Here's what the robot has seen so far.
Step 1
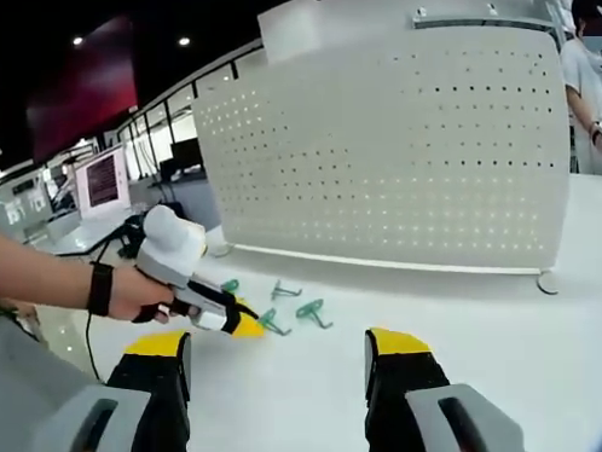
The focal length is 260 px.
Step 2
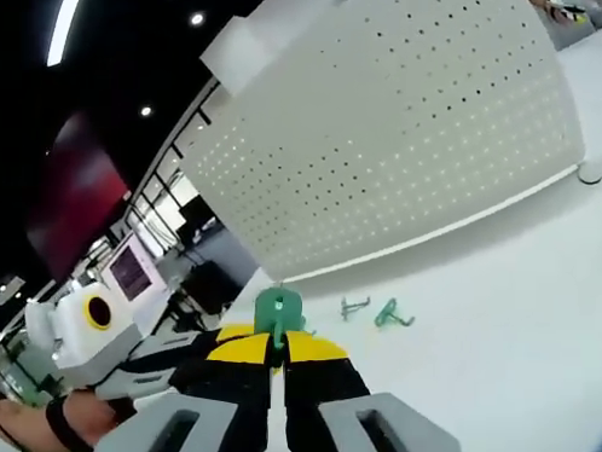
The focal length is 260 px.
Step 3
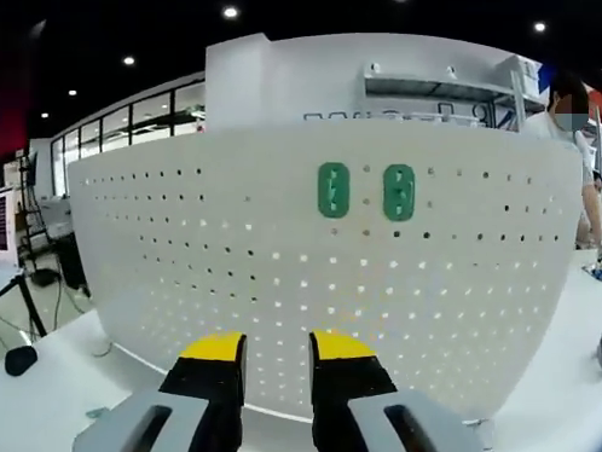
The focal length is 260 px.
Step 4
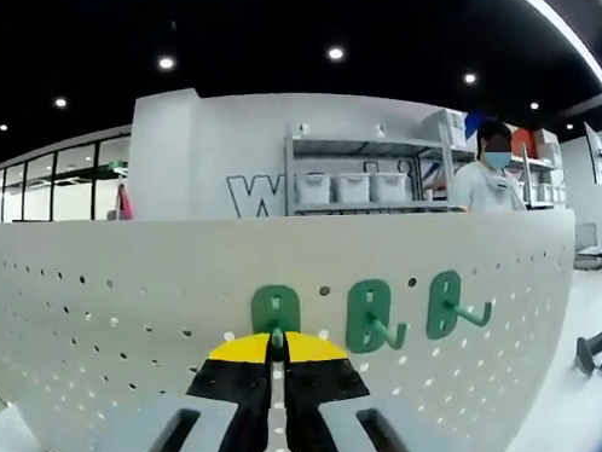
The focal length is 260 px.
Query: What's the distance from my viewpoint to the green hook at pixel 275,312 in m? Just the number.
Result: 0.130
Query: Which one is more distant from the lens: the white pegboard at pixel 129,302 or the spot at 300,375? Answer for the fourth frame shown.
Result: white pegboard at pixel 129,302
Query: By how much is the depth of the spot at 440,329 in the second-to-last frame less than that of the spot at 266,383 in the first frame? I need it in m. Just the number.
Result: 0.043
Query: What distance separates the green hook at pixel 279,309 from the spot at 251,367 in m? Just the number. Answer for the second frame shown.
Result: 0.054
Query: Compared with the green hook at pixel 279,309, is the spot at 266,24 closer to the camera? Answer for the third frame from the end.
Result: No.
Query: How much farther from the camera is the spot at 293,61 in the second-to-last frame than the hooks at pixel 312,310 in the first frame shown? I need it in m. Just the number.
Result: 2.032
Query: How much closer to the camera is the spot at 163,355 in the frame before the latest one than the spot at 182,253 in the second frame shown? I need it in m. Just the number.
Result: 2.480
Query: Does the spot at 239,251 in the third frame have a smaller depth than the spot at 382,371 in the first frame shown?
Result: No.
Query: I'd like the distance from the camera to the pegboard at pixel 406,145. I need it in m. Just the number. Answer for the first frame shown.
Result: 0.336
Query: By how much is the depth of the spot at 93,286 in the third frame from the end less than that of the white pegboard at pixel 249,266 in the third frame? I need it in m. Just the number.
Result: 0.098
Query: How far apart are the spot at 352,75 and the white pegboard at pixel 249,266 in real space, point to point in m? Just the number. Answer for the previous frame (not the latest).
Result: 2.669
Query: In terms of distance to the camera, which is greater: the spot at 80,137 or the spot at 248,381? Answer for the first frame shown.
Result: spot at 80,137
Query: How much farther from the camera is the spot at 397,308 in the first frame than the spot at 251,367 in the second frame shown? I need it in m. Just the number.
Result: 0.258
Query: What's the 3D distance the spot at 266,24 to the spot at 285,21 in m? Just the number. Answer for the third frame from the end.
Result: 0.245
